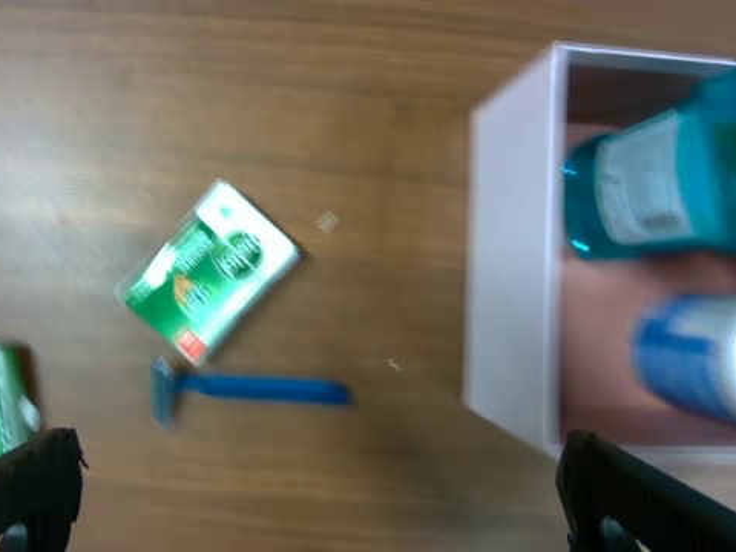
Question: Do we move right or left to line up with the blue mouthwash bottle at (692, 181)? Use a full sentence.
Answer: Measured against the claw, the blue mouthwash bottle at (692, 181) lies right.

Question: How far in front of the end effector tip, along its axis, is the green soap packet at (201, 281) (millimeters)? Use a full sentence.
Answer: Only counting the approach direction, the green soap packet at (201, 281) is forward of the fingertip plane by 172 mm.

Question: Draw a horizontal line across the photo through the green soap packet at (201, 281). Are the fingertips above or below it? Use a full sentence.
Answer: The fingertips appear below the green soap packet at (201, 281) in the photo.

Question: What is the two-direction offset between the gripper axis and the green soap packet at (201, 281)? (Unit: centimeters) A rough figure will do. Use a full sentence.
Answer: The sideways and vertical offset from the gripper's axis to the green soap packet at (201, 281) is 7 cm left and 5 cm down.

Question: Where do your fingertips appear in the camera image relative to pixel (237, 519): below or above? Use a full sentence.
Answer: The fingertips appear above pixel (237, 519) in the camera image.

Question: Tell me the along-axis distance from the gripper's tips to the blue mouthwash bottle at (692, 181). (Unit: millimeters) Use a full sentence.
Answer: To be level with the blue mouthwash bottle at (692, 181), the gripper must still advance 147 mm.

